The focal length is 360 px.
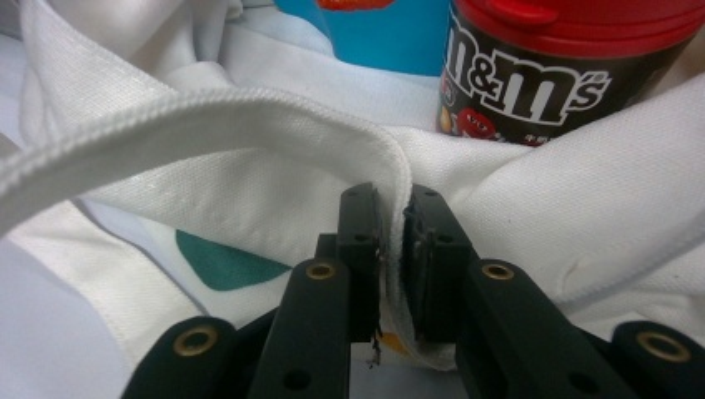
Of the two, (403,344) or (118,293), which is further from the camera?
(118,293)

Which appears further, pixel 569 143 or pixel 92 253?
pixel 92 253

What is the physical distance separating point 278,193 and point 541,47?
78 millimetres

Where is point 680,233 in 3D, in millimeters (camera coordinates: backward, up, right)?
(-83, -8, 76)

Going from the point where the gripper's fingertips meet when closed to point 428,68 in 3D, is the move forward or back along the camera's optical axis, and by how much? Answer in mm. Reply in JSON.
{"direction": "forward", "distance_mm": 58}

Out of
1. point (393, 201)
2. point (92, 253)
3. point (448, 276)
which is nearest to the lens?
point (448, 276)

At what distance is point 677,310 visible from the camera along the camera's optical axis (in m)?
0.090

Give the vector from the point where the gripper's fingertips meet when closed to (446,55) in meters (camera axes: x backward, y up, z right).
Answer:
(-0.007, 0.054, 0.022)

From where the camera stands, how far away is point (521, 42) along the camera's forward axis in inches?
3.49

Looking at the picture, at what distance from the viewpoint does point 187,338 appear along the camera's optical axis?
5.8 cm

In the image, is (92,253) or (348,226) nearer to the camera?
(348,226)

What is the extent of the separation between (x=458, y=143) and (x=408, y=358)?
0.058 metres

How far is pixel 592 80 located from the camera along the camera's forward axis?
89mm

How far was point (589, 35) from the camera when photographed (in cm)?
8.1

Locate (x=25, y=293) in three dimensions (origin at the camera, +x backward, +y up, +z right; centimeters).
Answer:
(-13.2, -3.5, -12.0)

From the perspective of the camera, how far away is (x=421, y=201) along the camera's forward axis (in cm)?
8.8

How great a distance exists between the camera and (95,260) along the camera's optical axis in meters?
0.124

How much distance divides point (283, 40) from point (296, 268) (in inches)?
6.64

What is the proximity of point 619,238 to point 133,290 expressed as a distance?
139 millimetres

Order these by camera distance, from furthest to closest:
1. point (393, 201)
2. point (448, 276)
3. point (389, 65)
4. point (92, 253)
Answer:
1. point (389, 65)
2. point (92, 253)
3. point (393, 201)
4. point (448, 276)

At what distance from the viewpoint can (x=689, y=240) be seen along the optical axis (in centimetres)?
8.2

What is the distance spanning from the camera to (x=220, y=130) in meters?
0.083

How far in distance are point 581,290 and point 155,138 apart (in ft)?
0.342

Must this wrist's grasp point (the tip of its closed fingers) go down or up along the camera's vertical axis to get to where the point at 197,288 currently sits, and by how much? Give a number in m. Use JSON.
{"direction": "down", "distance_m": 0.022}

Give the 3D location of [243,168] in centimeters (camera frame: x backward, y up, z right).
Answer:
(-9.9, 0.8, -3.0)

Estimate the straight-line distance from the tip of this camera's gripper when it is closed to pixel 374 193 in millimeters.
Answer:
17
